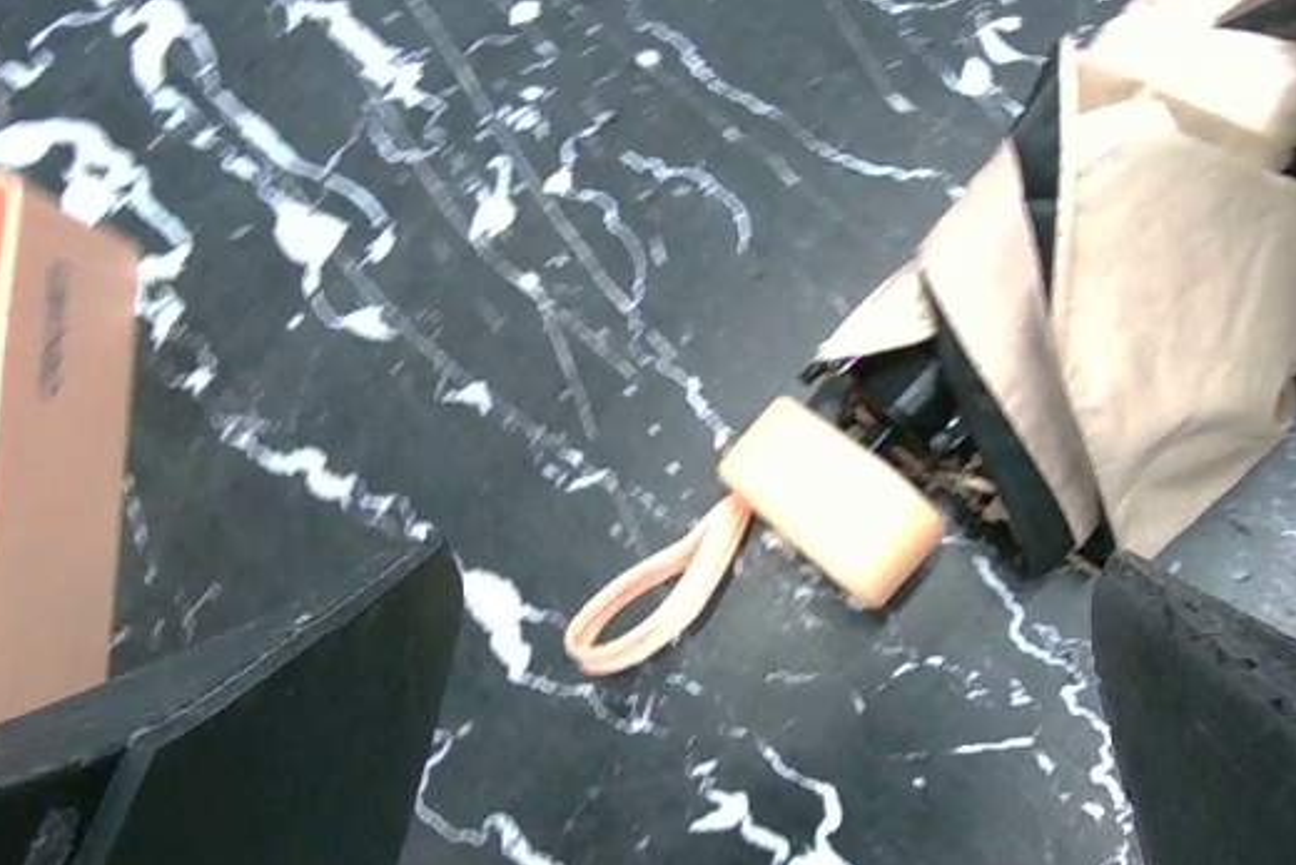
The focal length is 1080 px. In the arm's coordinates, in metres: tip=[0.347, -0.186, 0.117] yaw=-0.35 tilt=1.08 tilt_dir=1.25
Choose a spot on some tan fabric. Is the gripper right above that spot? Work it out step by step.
Tan fabric: pixel (1210, 292)
Where the gripper would land: (799, 612)
Offset right in the picture: about 0.073 m
Offset up in the picture: about 0.050 m
Picture right, in the arm's axes = (cos(yaw), sin(yaw)) = (cos(-0.35), sin(-0.35)) = (0.939, -0.343)
Picture up, in the arm's axes = (-sin(yaw), cos(yaw)) = (0.343, 0.939)
Move = offset right * picture right + offset up * picture up = 0.073 * (0.939, -0.343) + 0.050 * (0.343, 0.939) = (0.086, 0.022) m
Goal = tip + move = (0.347, -0.186) + (0.086, 0.022) = (0.433, -0.164) m
Length of the move = sqrt(0.086^2 + 0.022^2) = 0.089 m
Lined up (within 0.02 m)? 0.089 >= 0.02, so no
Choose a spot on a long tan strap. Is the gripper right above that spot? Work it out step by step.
Long tan strap: pixel (696, 559)
Where the gripper would land: (799, 612)
Offset right in the picture: about -0.022 m
Offset up in the picture: about 0.012 m
Picture right, in the arm's axes = (cos(yaw), sin(yaw)) = (cos(-0.35), sin(-0.35)) = (0.939, -0.343)
Picture up, in the arm's axes = (-sin(yaw), cos(yaw)) = (0.343, 0.939)
Move = offset right * picture right + offset up * picture up = -0.022 * (0.939, -0.343) + 0.012 * (0.343, 0.939) = (-0.017, 0.019) m
Goal = tip + move = (0.347, -0.186) + (-0.017, 0.019) = (0.330, -0.167) m
Length of the move = sqrt((-0.017)^2 + 0.019^2) = 0.025 m
Lined up (within 0.02 m)? 0.025 >= 0.02, so no
